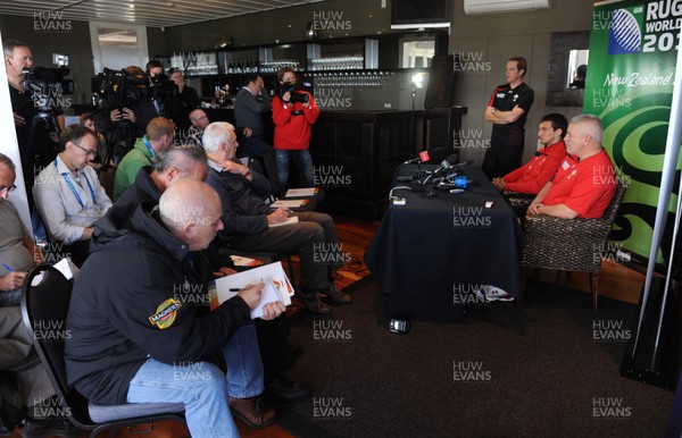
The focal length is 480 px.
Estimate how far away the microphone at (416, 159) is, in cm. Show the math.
Opposite edges: (403, 161), (430, 159)
Real span across the view ≈ 18.7 cm
Apparent span = √((430 - 403)² + (161 - 159)²) = 27 px
Depth = focal length × real span / apparent span = 480 × 18.7 / 27 = 332.4 cm
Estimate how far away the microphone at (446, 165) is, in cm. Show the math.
Opposite edges: (432, 173), (457, 155)
Real span across the view ≈ 21.1 cm
Apparent span = √((457 - 432)² + (173 - 155)²) = 31 px
Depth = focal length × real span / apparent span = 480 × 21.1 / 31 = 326.7 cm
